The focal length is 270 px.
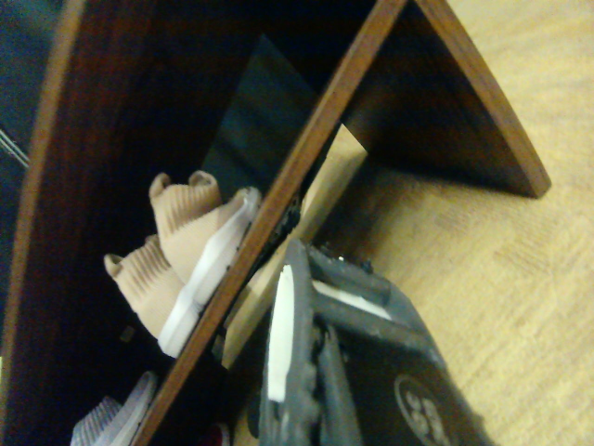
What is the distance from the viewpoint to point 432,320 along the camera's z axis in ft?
0.530
